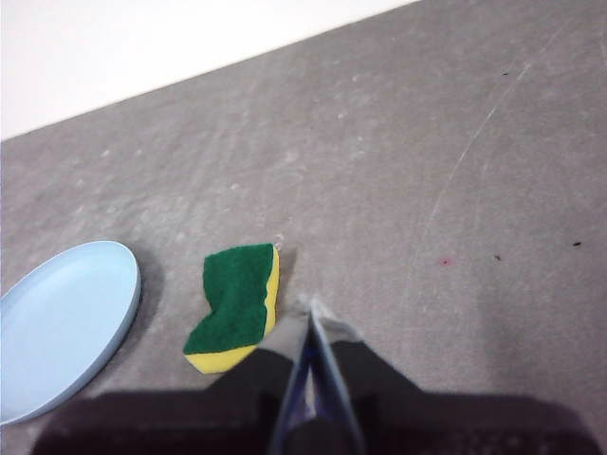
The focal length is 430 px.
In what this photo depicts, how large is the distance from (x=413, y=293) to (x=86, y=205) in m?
0.495

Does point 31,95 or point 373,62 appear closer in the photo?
point 373,62

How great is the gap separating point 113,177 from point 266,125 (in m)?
0.247

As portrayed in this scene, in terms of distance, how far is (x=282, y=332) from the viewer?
0.105m

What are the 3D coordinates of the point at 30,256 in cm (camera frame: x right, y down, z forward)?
(-36.9, 4.0, 56.7)

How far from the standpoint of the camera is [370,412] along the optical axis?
62 mm

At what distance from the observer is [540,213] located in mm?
332

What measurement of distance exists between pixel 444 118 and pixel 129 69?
63.4cm

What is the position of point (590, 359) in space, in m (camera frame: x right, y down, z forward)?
(0.165, 0.079, 0.253)

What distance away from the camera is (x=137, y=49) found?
2.585 feet

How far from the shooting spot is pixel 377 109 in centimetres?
51.2

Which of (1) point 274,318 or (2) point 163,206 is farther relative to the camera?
(2) point 163,206

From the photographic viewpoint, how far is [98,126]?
2.659ft

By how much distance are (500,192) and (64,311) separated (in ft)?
1.467

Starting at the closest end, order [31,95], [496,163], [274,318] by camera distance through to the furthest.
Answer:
1. [274,318]
2. [496,163]
3. [31,95]

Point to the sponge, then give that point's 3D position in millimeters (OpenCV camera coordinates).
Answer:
(237, 301), at (-58, 60, 340)

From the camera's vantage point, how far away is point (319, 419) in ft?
0.292

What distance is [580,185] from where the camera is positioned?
1.101 feet
